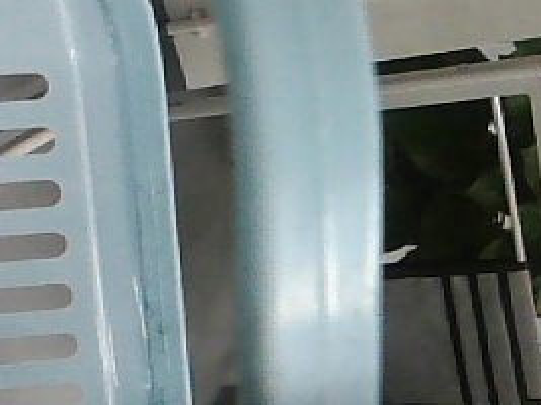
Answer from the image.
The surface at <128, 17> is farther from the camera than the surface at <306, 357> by 7.7 inches.
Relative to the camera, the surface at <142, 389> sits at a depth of 12.8 inches.
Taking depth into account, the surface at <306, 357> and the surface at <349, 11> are 1.2 inches apart.
